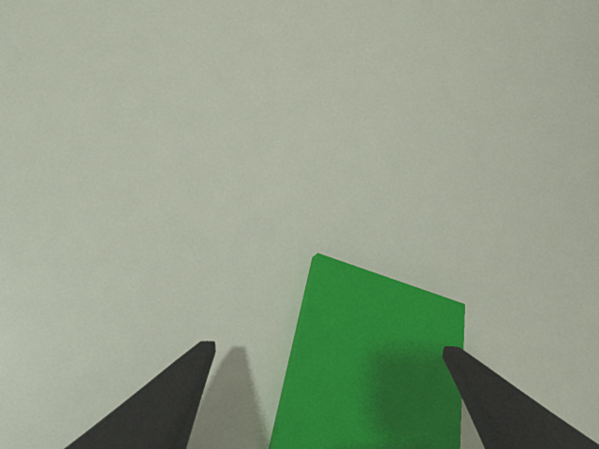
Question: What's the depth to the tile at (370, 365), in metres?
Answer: 0.15 metres

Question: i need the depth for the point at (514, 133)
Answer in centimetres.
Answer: 25 centimetres

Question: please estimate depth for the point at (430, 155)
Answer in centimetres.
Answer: 21 centimetres

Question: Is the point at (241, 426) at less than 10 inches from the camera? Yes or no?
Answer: yes

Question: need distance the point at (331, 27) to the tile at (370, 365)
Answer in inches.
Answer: 8 inches

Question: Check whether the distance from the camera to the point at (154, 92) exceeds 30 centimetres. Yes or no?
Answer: no

